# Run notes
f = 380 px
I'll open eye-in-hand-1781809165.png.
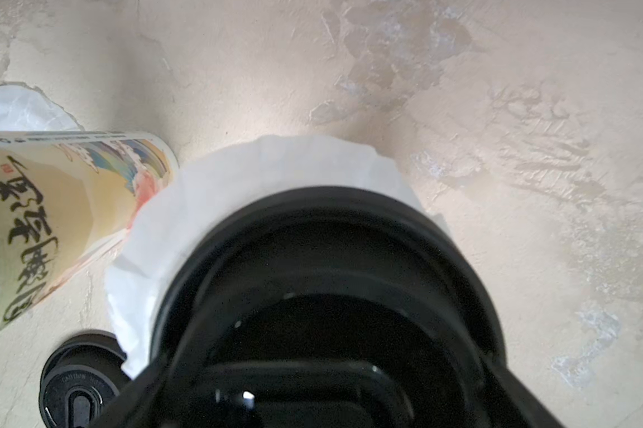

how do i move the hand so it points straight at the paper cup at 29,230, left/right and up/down 10.9 centimetres to the left, 0.5 centimetres up.
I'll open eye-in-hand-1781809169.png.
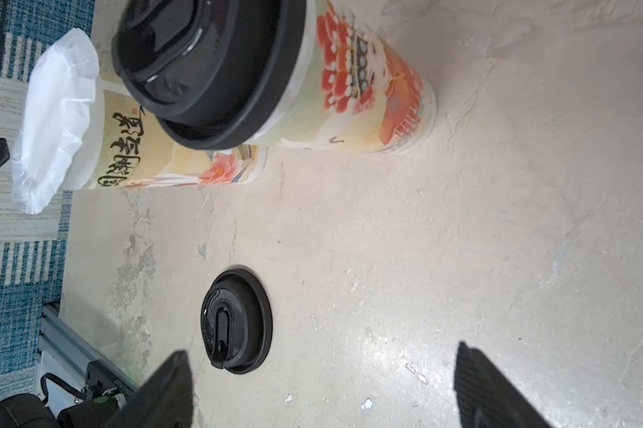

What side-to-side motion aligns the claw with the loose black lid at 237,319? 8.2 centimetres to the left.
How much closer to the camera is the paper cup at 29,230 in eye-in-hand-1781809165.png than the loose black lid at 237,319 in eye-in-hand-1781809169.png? 20.9 centimetres.
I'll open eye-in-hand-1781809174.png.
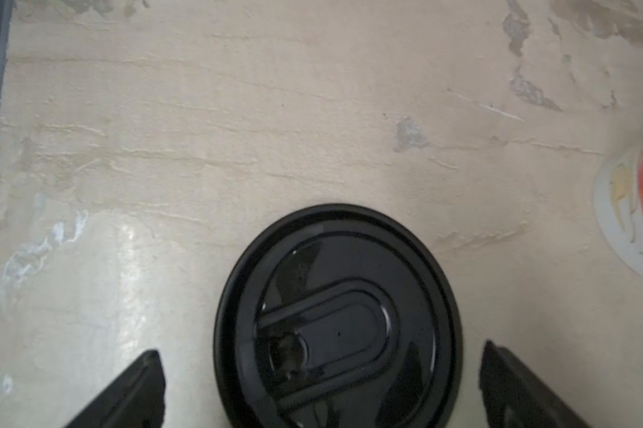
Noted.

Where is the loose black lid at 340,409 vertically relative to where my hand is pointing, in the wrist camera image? 2.8 centimetres down.
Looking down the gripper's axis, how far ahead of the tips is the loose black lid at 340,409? 1.0 centimetres.
